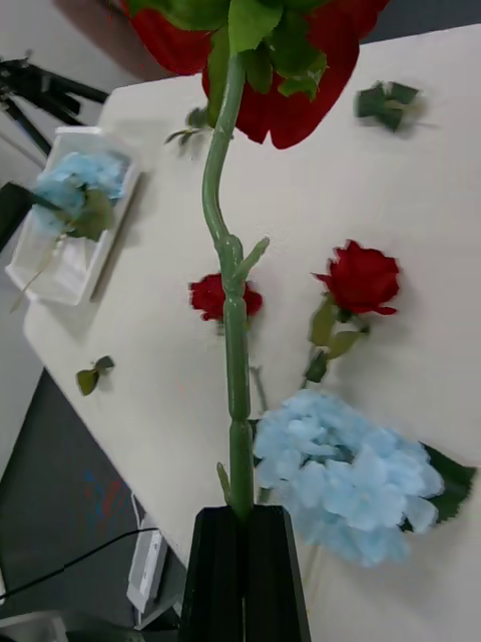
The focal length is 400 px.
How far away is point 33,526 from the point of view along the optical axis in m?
2.38

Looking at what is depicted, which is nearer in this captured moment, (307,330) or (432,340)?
(432,340)

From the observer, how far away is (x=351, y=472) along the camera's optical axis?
12.70 inches

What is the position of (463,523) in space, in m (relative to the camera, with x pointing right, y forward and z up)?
(0.191, 0.327, -0.169)

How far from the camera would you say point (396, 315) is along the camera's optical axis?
404 millimetres

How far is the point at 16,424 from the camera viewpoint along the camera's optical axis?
2728mm

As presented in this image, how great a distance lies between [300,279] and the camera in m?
0.50

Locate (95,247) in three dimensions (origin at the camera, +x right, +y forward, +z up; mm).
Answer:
(-316, 890, 170)

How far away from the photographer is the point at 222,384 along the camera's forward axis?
1.795 feet

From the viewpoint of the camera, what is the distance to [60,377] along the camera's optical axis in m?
0.90

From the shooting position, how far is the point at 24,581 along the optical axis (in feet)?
7.57

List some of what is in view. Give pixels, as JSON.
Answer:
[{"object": "red flower", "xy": [263, 63]}]

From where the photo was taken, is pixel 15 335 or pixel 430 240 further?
pixel 15 335

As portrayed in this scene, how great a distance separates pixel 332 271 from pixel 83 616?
0.61 m

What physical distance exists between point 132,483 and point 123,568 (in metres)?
1.41

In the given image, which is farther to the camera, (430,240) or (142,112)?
(142,112)

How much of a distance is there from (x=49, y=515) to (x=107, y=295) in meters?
2.04

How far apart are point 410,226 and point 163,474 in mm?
475
